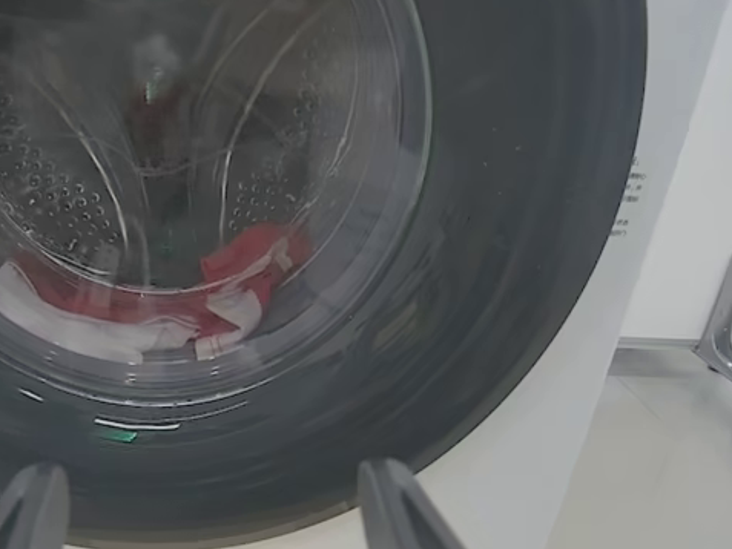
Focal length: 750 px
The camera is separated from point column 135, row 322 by 414 millimeters.
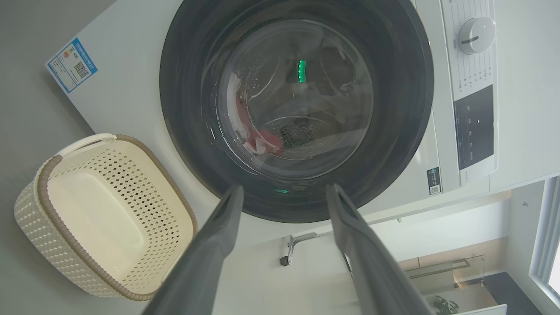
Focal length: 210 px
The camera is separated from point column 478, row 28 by 302 millimeters.
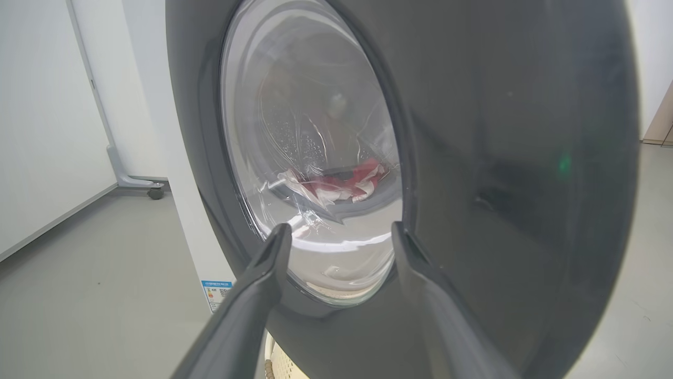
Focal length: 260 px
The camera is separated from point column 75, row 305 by 456 millimeters.
